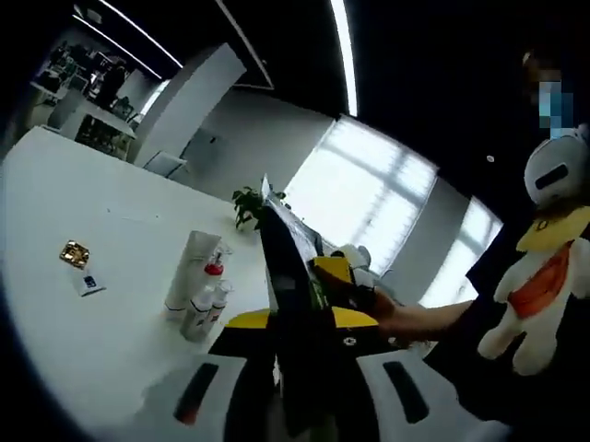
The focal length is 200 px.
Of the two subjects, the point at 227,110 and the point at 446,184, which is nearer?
the point at 446,184

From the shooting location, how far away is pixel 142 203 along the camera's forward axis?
55.0 cm

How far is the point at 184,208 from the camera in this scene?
0.840 metres

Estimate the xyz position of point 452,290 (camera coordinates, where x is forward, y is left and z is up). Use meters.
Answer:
(2.050, -2.208, -1.008)

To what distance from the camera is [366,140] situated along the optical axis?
8.625ft

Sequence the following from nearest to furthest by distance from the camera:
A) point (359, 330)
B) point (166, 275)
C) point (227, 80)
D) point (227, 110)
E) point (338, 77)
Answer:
point (359, 330) < point (166, 275) < point (338, 77) < point (227, 80) < point (227, 110)

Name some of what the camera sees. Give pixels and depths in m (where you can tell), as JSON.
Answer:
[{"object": "white tube", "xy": [181, 269], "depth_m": 0.246}, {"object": "white table", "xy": [83, 341]}, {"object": "potted plant", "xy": [245, 204], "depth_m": 1.102}, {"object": "plush toy", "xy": [544, 267]}, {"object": "small gold packet", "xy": [73, 252]}, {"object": "white card", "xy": [88, 282]}]

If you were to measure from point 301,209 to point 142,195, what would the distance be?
87.15 inches

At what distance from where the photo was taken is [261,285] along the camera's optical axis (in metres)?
0.656

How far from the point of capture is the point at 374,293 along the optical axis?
0.239 meters

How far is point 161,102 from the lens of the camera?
1.931 metres

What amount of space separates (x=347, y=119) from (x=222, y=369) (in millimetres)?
3269

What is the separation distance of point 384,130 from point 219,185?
2759 millimetres

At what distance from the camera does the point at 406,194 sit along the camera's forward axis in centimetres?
241.6

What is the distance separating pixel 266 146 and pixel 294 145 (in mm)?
447

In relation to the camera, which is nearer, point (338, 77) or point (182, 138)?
point (338, 77)

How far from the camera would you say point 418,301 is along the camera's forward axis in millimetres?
2152

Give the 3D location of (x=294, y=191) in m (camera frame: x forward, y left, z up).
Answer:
(2.766, 0.073, 0.427)
